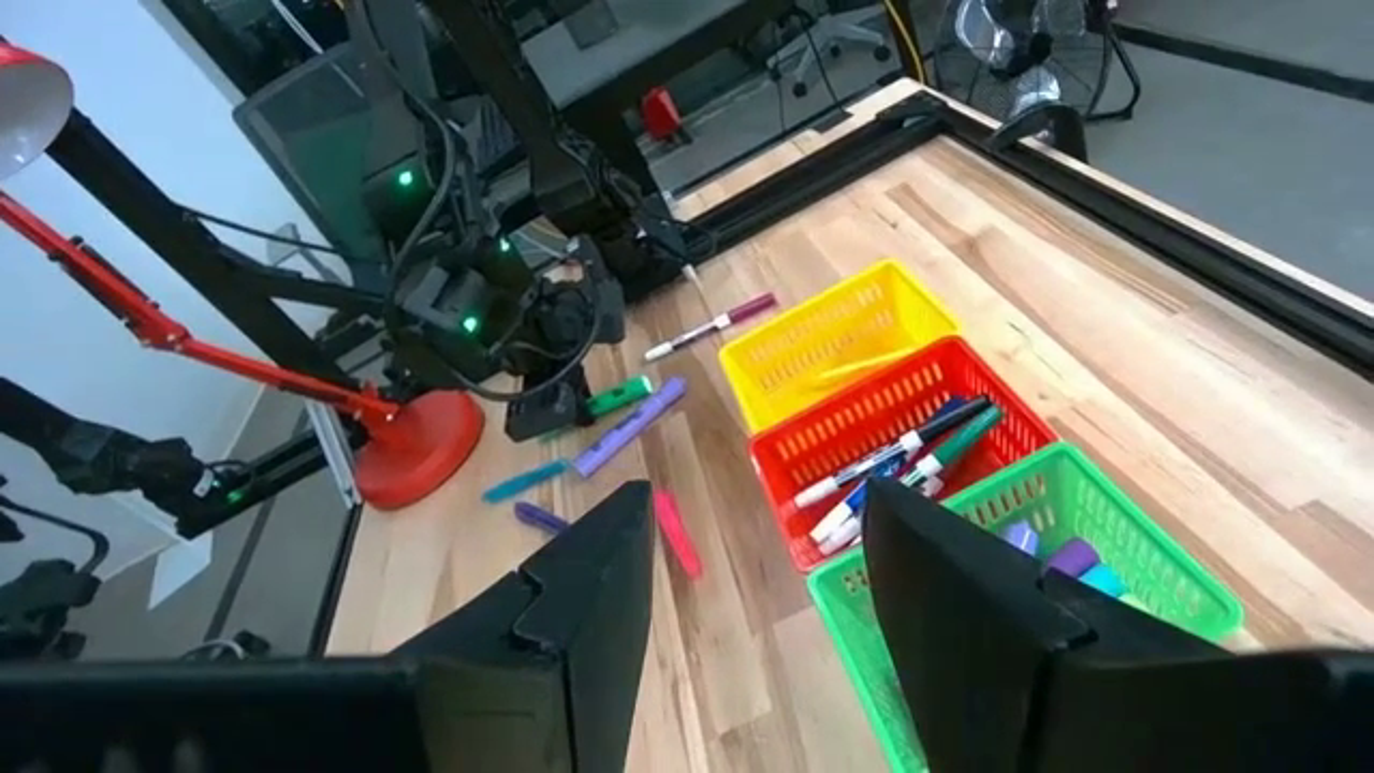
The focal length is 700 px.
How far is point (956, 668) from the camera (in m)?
0.07
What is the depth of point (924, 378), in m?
0.45
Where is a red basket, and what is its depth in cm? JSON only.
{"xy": [885, 404], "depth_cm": 45.5}
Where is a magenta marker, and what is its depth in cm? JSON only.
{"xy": [746, 308], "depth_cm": 66.3}
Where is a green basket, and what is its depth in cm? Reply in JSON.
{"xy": [1053, 490], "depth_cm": 35.7}
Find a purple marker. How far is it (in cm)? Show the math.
Location: (593, 458)
Endpoints: (577, 471), (683, 383)
Apparent size = √((683 - 577)² + (471 - 383)²) = 138 px
True size ≈ 11.9 cm
Distance = focal length × true size / apparent size = 700 × 11.9 / 138 = 60.4 cm
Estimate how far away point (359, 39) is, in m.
0.49
